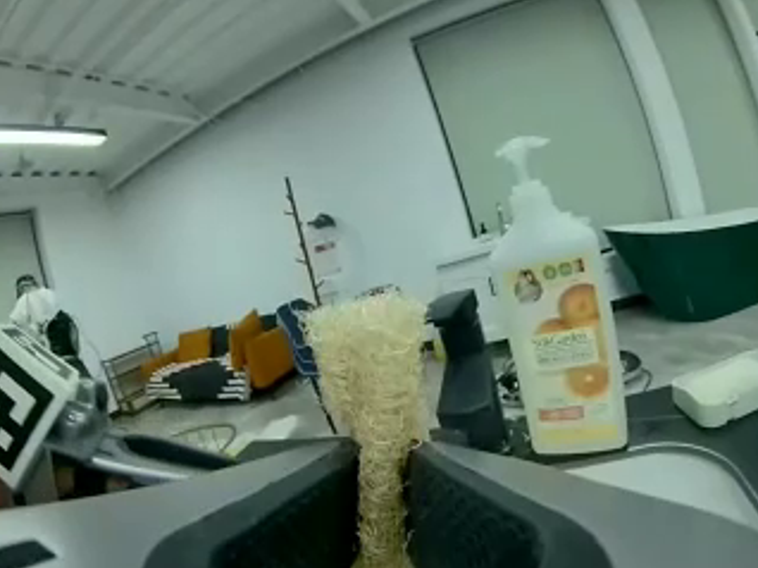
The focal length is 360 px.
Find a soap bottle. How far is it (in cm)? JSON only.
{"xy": [549, 330], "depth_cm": 30.3}
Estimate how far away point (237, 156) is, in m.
3.474
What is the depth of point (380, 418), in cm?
10.3
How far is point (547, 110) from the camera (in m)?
2.670
